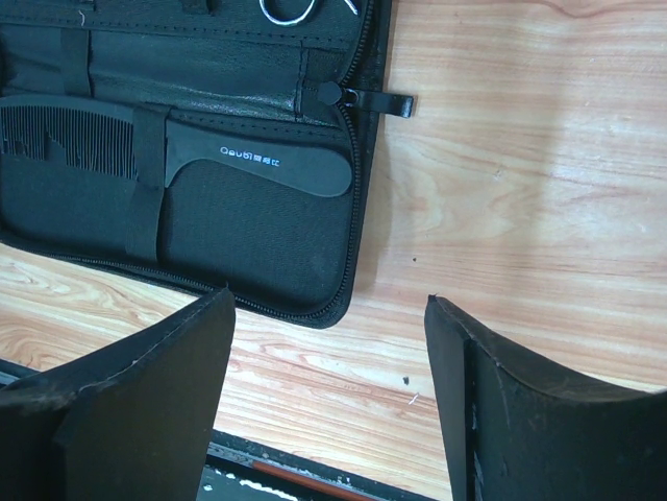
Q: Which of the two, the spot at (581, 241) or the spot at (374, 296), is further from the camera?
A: spot at (374, 296)
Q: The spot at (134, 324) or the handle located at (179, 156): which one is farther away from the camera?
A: spot at (134, 324)
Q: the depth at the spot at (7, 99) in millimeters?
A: 241
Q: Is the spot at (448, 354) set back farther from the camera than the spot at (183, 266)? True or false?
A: false
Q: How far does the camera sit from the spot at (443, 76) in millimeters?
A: 177
